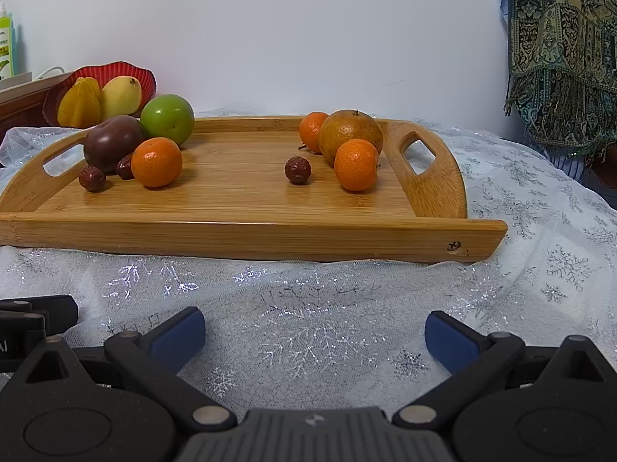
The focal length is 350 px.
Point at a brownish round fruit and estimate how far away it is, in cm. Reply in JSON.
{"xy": [345, 126], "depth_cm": 26.6}
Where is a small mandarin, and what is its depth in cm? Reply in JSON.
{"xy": [355, 166], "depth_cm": 23.6}
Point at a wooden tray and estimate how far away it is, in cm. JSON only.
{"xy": [231, 203], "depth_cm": 23.6}
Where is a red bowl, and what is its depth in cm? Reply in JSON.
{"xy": [149, 89], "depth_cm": 53.7}
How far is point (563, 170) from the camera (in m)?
0.558
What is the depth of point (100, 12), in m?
0.553
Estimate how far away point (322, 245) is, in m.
0.182
